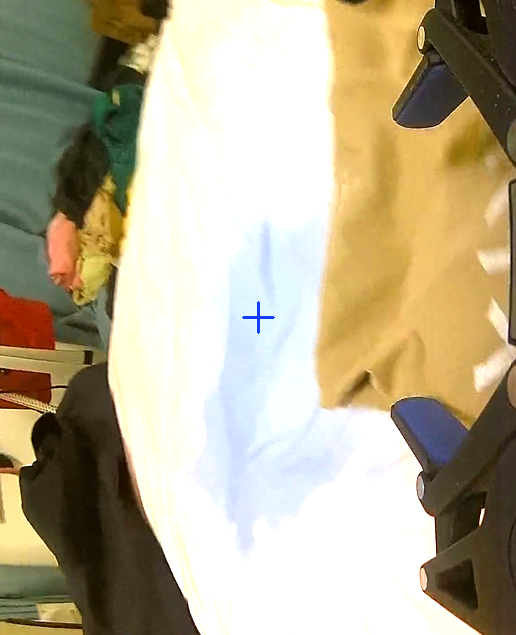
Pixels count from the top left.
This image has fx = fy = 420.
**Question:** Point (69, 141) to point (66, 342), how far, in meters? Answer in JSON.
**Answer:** {"answer_m": 0.758}

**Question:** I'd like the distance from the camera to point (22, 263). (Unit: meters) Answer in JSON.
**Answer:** {"answer_m": 1.250}

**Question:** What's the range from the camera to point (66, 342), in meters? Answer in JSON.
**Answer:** {"answer_m": 1.295}

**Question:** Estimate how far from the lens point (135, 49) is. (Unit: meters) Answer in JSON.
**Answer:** {"answer_m": 1.320}

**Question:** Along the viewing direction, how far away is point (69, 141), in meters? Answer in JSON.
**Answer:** {"answer_m": 1.393}

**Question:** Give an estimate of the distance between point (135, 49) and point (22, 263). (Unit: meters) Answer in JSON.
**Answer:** {"answer_m": 0.901}

